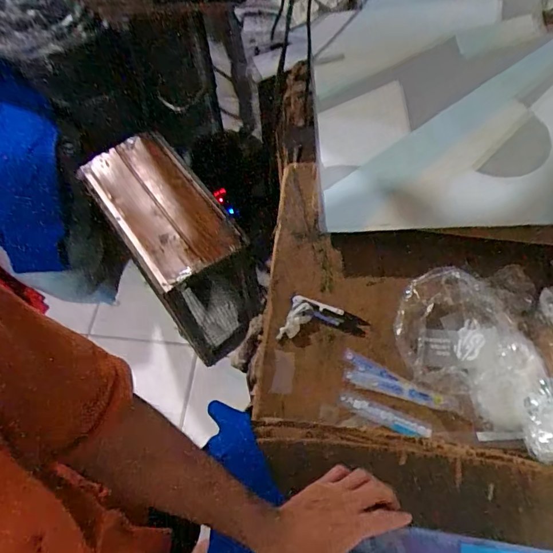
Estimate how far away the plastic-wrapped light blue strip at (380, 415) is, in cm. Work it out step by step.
Opposite edges: (339, 398), (431, 436)
Physical size ≈ 14.0 cm
Size in pixels = √((431 − 339)² + (436 − 398)²) = 100 px
Focal length ≈ 430 px
Distance from the camera = focal length × physical size / size in pixels = 430 × 14.0 / 100 = 60.2 cm
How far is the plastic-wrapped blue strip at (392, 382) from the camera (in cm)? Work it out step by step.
Opposite edges: (343, 355), (457, 411)
Physical size ≈ 18.4 cm
Size in pixels = √((457 − 343)² + (411 − 355)²) = 127 px
Distance from the camera = focal length × physical size / size in pixels = 430 × 18.4 / 127 = 62.3 cm
